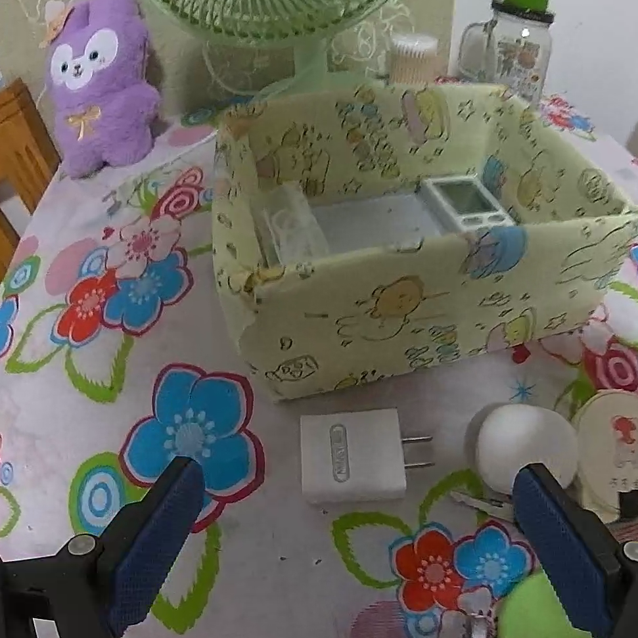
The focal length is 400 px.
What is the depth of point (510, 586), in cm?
15.9
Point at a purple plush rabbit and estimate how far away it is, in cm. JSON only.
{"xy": [105, 81], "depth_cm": 28.4}
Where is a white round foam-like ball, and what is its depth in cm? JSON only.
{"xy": [529, 445], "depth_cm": 18.0}
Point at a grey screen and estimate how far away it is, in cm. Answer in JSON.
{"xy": [466, 202], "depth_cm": 25.7}
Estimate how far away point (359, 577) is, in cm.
16.6
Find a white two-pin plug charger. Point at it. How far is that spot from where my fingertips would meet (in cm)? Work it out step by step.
Where the fingertips would meet: at (354, 454), depth: about 13.1 cm
White two-pin plug charger: at (355, 455), depth: about 17.3 cm
Ahead = object depth - fingertip depth = 17.3 - 13.1 = 4.2 cm
Right of the fingertips: about 0.0 cm
Down from the fingertips: about 1.2 cm
Total distance = sqrt(ahead^2 + right^2 + down^2) = sqrt(4.2^2 + 0.0^2 + 1.2^2) = 4.4 cm
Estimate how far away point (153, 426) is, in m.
0.206
